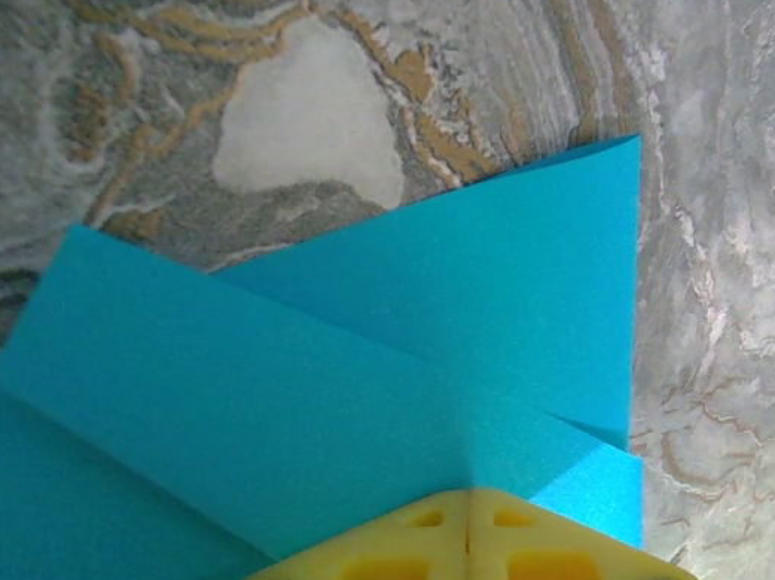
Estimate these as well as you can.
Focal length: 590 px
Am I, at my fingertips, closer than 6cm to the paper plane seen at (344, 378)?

Yes.

